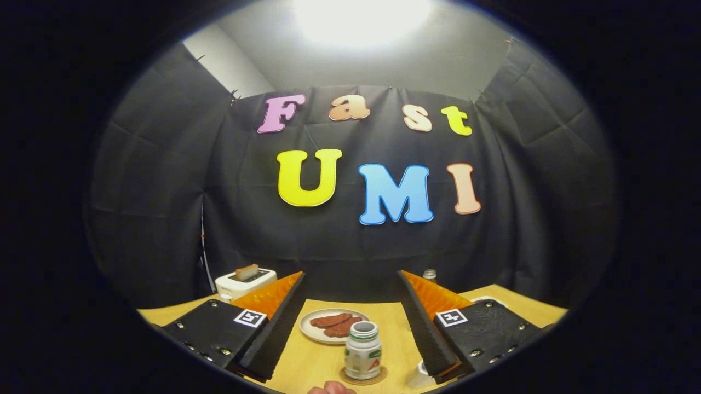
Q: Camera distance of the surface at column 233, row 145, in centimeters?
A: That's 73.7 centimeters.
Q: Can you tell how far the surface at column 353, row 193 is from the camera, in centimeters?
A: Estimated at 74.9 centimeters.
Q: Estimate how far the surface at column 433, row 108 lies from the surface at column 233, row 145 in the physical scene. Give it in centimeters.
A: About 116.0 centimeters apart.
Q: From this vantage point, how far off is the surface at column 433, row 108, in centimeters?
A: Maybe 86.8 centimeters.
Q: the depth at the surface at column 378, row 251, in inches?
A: Looks like 27.7 inches.
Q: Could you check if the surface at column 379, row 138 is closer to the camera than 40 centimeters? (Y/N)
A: N
